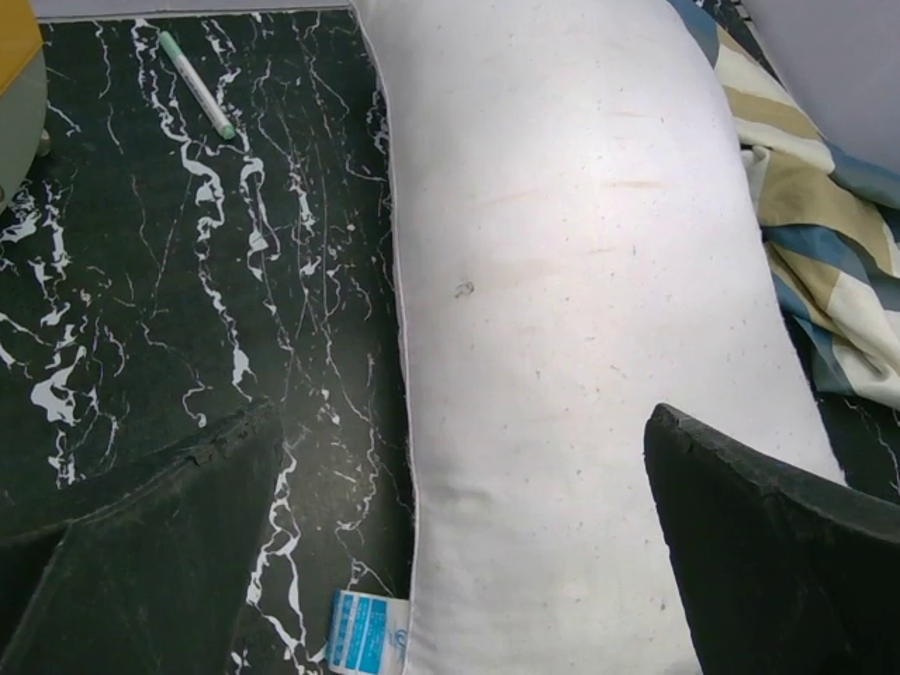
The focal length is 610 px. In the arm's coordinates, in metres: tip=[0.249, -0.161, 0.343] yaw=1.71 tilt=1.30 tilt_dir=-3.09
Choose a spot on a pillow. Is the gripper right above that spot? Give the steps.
Pillow: at (575, 310)
Spot straight below the gripper: (343, 541)
Error right in the image: about 0.108 m
Error up in the image: about 0.114 m
Image right, in the arm's axes = (cos(yaw), sin(yaw)) = (cos(1.71), sin(1.71)) = (-0.139, 0.990)
Image up, in the arm's axes = (-sin(yaw), cos(yaw)) = (-0.990, -0.139)
Move = error right * image right + error up * image up = 0.108 * (-0.139, 0.990) + 0.114 * (-0.990, -0.139) = (-0.128, 0.091) m
Target = tip + move = (0.249, -0.161) + (-0.128, 0.091) = (0.121, -0.070) m
Distance to move = sqrt((-0.128)^2 + 0.091^2) = 0.157 m
Lined up (within 0.02 m)? 0.157 >= 0.02, so no
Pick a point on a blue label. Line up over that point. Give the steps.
Blue label: at (360, 633)
Spot straight below the gripper: (343, 541)
Error right in the image: about 0.013 m
Error up in the image: about -0.059 m
Image right, in the arm's axes = (cos(yaw), sin(yaw)) = (cos(1.71), sin(1.71)) = (-0.139, 0.990)
Image up, in the arm's axes = (-sin(yaw), cos(yaw)) = (-0.990, -0.139)
Move = error right * image right + error up * image up = 0.013 * (-0.139, 0.990) + (-0.059) * (-0.990, -0.139) = (0.057, 0.021) m
Target = tip + move = (0.249, -0.161) + (0.057, 0.021) = (0.306, -0.140) m
Distance to move = sqrt(0.057^2 + 0.021^2) = 0.061 m
Lined up before the move (within 0.02 m)? 0.061 >= 0.02, so no
